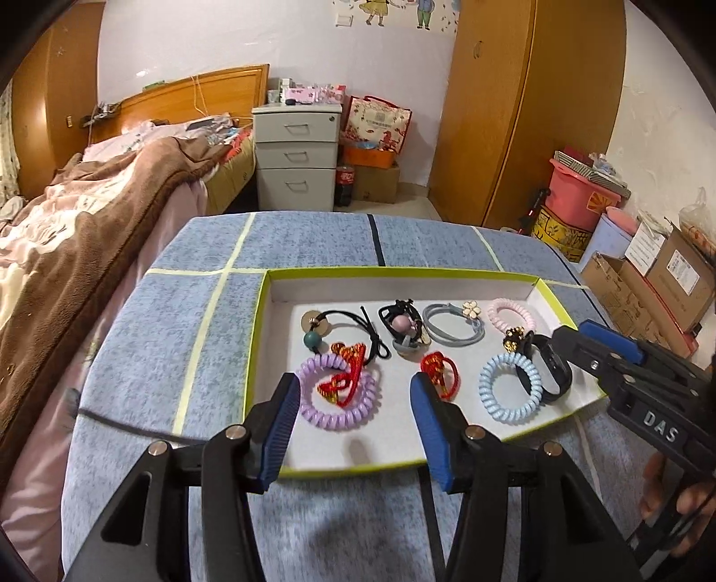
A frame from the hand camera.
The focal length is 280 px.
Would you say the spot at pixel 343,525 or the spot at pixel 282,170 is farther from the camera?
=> The spot at pixel 282,170
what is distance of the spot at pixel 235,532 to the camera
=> Approx. 40 millimeters
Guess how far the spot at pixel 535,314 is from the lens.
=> Approx. 251 millimeters
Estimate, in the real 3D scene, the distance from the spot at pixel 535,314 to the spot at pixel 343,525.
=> Approx. 268 millimeters
